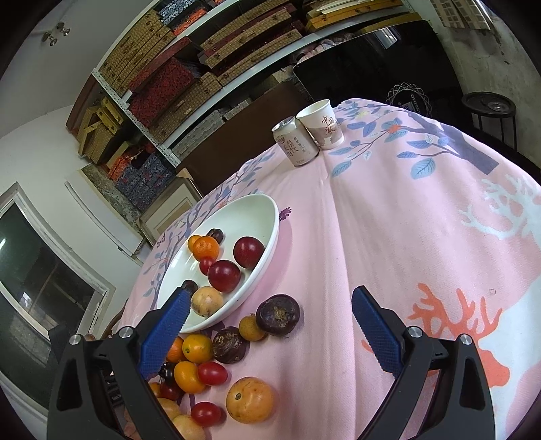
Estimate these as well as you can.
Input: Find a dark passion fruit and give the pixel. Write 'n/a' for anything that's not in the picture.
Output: [277, 314]
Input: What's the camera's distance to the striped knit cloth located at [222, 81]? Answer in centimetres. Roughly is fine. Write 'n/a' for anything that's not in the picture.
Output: n/a
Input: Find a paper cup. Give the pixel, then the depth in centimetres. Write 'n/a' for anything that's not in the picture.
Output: [322, 125], 33 centimetres
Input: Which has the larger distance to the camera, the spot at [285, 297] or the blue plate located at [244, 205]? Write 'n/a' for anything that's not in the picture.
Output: n/a
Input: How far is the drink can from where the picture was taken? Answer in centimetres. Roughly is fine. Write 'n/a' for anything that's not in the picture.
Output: Approximately 36 centimetres.
